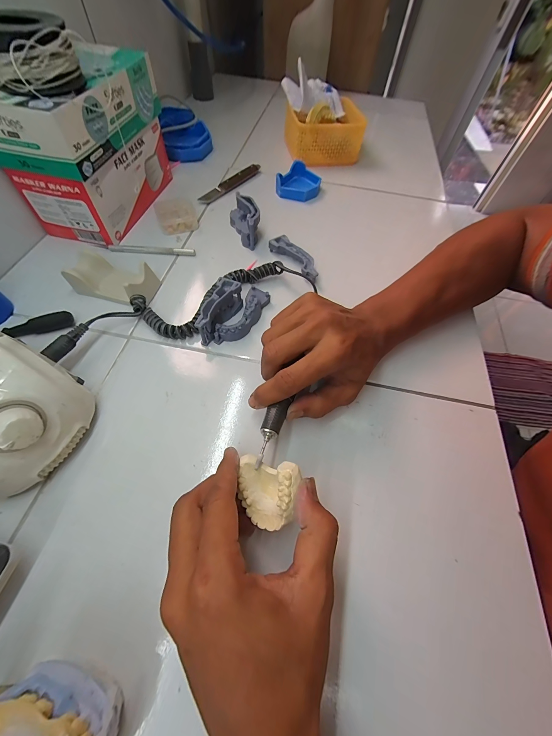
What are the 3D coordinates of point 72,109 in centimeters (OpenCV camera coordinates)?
(-20.0, -25.3, 27.0)

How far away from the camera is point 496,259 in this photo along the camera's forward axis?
306 mm

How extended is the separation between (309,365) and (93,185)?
1.104 feet

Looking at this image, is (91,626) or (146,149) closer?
(91,626)

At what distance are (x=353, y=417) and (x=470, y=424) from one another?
0.120 meters

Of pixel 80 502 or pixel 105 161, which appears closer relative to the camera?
pixel 80 502

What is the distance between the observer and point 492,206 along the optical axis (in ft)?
5.621

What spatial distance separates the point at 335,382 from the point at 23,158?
1.312 feet

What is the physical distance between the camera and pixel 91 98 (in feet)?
0.932

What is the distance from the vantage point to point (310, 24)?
0.587 meters

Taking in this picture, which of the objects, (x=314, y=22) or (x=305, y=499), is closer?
(x=305, y=499)

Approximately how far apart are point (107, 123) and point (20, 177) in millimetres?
118

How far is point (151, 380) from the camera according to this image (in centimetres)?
29.3

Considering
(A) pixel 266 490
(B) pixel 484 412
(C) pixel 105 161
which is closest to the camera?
(A) pixel 266 490

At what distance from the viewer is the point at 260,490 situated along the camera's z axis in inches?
8.59

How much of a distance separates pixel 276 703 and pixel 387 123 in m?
1.089

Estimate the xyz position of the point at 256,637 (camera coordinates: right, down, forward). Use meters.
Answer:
(-0.010, 0.135, 0.138)

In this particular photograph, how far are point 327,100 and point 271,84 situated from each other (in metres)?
0.328

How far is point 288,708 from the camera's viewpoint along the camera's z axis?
0.434 ft

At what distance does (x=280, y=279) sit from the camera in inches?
14.36

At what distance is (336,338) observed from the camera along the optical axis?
22.6 centimetres

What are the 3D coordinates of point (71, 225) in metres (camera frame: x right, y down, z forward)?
(-0.266, -0.185, 0.357)

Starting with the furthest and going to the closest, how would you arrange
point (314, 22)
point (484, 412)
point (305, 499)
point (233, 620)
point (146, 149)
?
point (314, 22), point (146, 149), point (484, 412), point (305, 499), point (233, 620)
